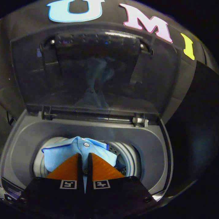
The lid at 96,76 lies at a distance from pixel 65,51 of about 0.076 metres.
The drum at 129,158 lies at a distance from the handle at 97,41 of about 0.303 metres.
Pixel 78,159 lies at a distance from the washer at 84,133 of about 0.118 metres.
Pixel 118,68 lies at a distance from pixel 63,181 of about 0.194 metres.
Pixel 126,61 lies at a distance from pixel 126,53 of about 0.017 metres.
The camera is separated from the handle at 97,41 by 0.126 metres.
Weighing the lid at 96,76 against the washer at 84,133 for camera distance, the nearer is the lid.
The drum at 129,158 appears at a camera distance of 0.234 metres.
